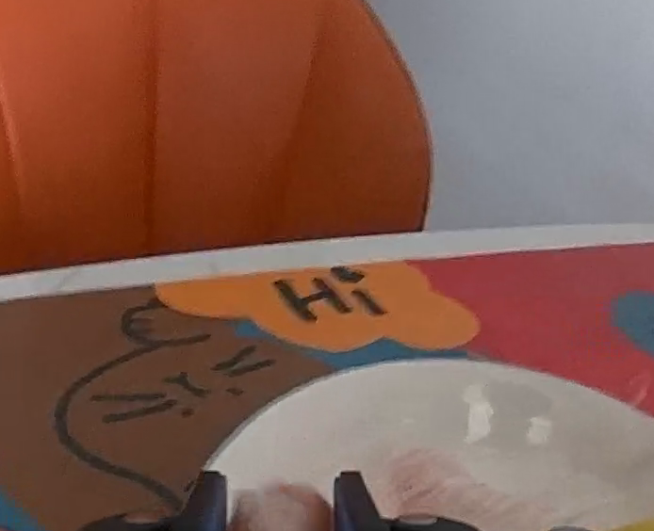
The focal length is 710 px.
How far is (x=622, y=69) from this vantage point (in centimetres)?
108.4

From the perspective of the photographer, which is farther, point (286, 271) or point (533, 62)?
point (533, 62)

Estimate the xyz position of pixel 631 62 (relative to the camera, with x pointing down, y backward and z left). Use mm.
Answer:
(-347, -1067, -514)

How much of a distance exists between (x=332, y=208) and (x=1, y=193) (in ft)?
0.929

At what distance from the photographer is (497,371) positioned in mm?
261

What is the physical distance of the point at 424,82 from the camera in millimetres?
1625

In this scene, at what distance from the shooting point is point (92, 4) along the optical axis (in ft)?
1.802

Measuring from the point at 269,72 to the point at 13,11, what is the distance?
0.750 ft

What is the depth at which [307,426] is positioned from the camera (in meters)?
0.223

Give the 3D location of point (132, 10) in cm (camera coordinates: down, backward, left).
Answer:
(-22.6, -57.0, 16.7)

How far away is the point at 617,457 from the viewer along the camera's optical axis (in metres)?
0.242

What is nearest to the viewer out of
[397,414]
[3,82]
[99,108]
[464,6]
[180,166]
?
[397,414]

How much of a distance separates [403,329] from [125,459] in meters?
0.163

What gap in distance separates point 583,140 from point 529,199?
185 millimetres

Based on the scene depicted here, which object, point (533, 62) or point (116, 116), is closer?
point (116, 116)

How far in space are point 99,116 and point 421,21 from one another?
1.215m

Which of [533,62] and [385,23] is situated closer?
[533,62]

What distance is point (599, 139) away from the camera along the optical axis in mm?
1155

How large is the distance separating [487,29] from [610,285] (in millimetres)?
1099

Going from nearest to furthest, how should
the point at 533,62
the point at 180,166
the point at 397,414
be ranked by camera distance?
1. the point at 397,414
2. the point at 180,166
3. the point at 533,62

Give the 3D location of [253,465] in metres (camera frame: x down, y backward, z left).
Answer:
(0.060, -0.203, 0.022)

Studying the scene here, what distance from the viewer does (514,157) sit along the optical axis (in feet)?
4.481

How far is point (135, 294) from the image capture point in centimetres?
34.7
